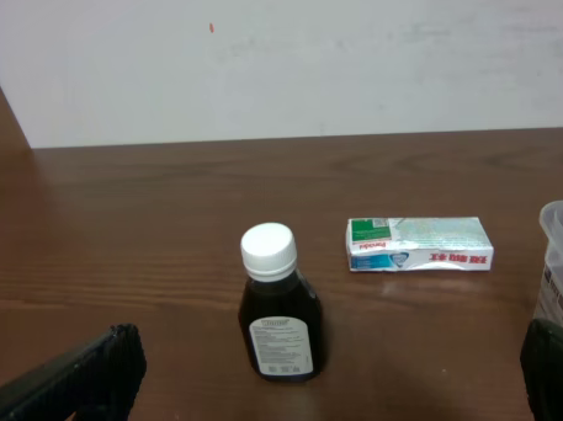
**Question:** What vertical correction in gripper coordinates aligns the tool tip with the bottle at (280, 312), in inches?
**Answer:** 3.5in down

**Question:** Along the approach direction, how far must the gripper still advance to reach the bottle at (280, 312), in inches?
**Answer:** ~4.3in

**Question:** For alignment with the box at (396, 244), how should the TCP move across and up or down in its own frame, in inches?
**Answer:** 2.4in right; 4.3in down

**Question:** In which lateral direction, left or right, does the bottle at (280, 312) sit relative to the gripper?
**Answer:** left

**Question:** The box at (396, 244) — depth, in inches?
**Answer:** ~13.2in

